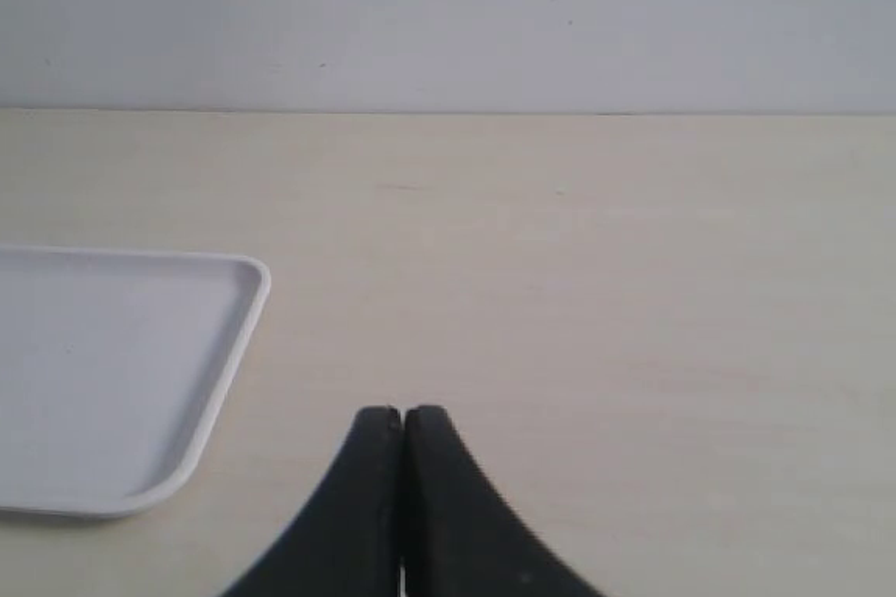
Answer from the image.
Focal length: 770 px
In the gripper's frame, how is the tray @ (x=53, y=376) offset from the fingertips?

Left: 17.3 cm / down: 12.5 cm / forward: 24.8 cm.

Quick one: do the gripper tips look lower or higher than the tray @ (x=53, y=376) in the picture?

Lower.

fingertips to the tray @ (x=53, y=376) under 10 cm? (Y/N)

N.

